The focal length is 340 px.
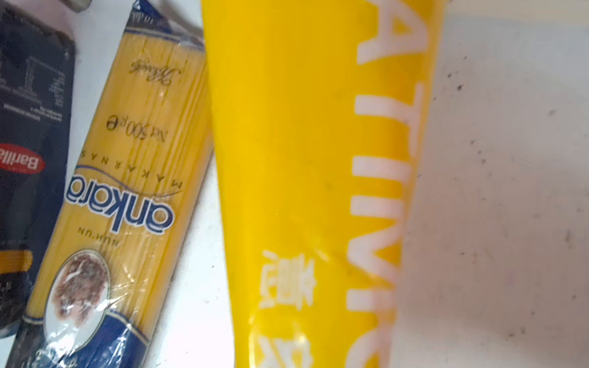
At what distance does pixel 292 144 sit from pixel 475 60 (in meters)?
0.178

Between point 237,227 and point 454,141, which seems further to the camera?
point 454,141

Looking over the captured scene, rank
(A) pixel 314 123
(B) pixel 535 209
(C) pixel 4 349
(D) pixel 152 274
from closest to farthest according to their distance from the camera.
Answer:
(A) pixel 314 123, (B) pixel 535 209, (D) pixel 152 274, (C) pixel 4 349

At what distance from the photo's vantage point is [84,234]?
0.699 feet

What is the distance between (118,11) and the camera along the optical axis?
0.272 metres

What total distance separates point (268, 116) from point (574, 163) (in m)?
0.187

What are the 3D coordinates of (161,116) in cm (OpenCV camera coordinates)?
(-8.3, -4.0, 21.8)

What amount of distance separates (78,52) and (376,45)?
283 mm

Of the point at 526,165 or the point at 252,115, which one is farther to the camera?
the point at 526,165

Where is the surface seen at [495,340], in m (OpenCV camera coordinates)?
(0.104, 0.075, 0.171)

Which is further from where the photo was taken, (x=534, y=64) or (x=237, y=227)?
(x=534, y=64)

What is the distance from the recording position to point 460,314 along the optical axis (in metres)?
0.177

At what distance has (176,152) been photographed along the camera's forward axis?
8.43 inches

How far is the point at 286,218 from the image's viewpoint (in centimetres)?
6.8

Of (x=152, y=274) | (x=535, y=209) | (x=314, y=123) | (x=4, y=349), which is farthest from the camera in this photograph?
(x=4, y=349)

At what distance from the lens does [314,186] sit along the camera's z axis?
68 millimetres

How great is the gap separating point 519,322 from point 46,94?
1.059ft

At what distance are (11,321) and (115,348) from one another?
0.248 feet

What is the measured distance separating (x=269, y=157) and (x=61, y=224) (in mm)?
208

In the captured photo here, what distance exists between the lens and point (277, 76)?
6.9cm

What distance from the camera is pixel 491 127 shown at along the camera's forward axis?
188 mm

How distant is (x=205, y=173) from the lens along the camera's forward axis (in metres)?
0.226

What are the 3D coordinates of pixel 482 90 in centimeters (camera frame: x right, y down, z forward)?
(10.9, -5.1, 19.3)
